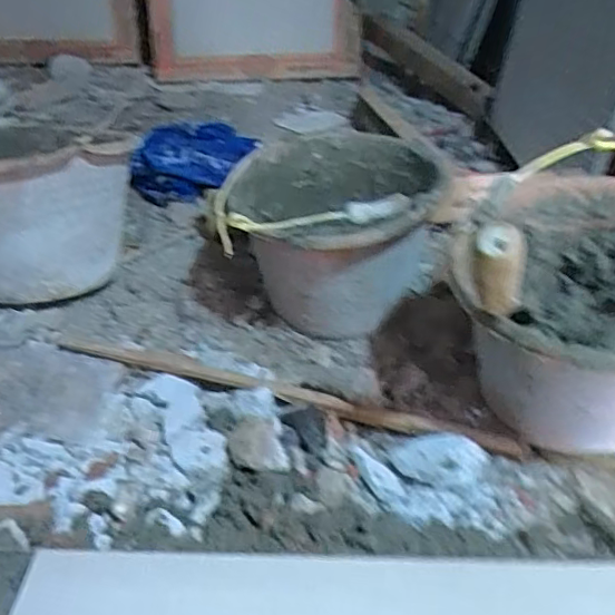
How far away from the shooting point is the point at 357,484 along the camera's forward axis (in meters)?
0.610

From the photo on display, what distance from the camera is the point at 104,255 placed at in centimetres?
84.8

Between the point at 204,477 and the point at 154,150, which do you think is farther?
the point at 154,150

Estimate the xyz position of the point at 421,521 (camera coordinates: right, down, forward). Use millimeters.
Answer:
(102, 192, 557)

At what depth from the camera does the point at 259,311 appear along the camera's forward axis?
2.817 ft

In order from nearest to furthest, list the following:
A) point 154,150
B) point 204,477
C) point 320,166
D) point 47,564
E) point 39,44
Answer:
point 47,564
point 204,477
point 320,166
point 154,150
point 39,44

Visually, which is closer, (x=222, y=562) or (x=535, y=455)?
(x=222, y=562)

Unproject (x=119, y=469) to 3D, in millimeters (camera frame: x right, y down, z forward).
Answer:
(-192, 166, 636)

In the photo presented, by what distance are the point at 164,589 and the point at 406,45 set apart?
1695 mm

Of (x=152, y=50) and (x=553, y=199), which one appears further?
(x=152, y=50)

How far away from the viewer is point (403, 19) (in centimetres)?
163.4

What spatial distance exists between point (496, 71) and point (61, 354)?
1156mm

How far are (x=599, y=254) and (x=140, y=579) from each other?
551mm

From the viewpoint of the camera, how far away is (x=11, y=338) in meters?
0.774

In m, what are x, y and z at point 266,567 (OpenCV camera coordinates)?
(-0.031, 0.199, 0.476)

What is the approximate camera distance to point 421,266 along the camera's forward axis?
0.960 metres

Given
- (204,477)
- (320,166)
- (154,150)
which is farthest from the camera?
(154,150)

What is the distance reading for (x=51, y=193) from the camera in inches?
30.78

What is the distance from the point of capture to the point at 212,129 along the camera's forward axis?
3.891ft

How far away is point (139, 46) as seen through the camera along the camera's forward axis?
208.6 cm

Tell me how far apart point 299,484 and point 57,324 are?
0.404m

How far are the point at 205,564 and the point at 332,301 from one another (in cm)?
35.5

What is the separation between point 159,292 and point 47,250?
0.547 ft
